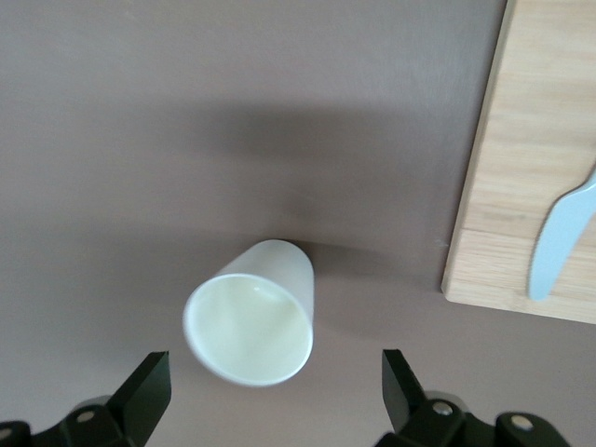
the spot at column 102, row 367 behind the wooden cutting board at column 540, row 140 (depth): 0.135 m
far object the spot at column 504, row 254 vs the spot at column 60, row 357: The spot at column 60, row 357
proximity winner the spot at column 17, row 208 vs the spot at column 99, row 85: The spot at column 99, row 85
d(the spot at column 99, row 85, the wooden cutting board at column 540, row 140): 0.292 m
the spot at column 471, row 400 distance to camera: 0.287 m
the spot at column 124, row 302–the spot at column 17, row 208 distance: 0.118 m
the spot at column 60, row 357–the spot at column 504, row 254 distance: 0.400 m
distance camera to the spot at column 124, row 302: 0.313 m
